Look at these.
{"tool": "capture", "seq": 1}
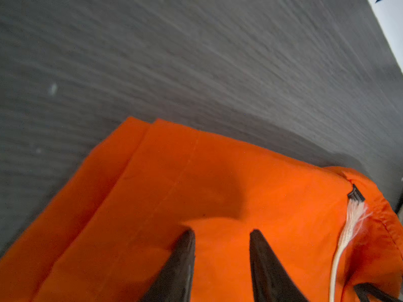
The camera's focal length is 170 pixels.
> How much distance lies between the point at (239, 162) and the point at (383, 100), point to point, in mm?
221
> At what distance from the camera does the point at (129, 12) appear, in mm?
72
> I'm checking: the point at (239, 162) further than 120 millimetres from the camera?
no
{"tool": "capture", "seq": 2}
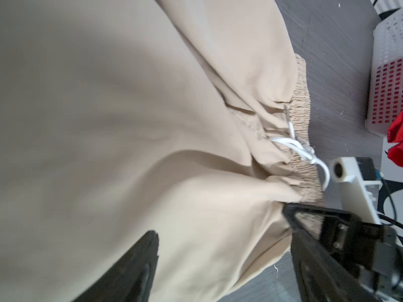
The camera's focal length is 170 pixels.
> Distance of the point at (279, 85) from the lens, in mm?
202
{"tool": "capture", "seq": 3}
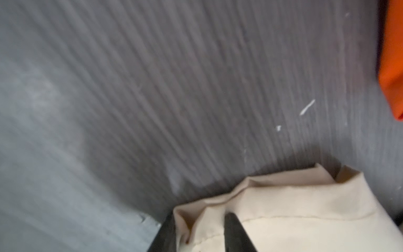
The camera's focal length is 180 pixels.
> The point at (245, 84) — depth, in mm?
76
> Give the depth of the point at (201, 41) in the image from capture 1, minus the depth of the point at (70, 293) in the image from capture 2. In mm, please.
-65
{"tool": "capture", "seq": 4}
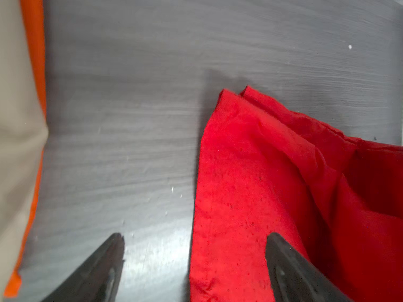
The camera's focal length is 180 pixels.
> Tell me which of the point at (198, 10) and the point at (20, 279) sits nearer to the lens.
point at (20, 279)
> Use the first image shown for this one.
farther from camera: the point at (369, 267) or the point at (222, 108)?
point at (369, 267)
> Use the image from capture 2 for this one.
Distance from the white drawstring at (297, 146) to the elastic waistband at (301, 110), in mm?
67
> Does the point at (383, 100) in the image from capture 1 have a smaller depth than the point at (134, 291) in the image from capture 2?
no
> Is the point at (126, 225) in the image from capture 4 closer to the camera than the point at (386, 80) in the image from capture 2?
yes
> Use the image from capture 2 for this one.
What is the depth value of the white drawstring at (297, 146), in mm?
202
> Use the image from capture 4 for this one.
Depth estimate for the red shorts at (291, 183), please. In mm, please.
253
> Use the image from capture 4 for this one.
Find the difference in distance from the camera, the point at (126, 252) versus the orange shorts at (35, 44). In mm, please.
60
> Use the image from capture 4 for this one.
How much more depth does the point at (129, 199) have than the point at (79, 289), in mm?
107
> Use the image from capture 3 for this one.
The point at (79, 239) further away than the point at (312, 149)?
no
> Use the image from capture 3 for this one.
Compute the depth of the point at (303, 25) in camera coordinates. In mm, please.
73
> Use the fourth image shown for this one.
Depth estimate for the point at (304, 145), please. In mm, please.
230
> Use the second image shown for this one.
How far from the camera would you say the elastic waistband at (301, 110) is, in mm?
234
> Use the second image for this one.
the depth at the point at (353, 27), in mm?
341
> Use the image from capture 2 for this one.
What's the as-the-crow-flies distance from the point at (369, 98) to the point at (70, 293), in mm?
644
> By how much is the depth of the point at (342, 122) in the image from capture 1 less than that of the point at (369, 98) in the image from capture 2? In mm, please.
243
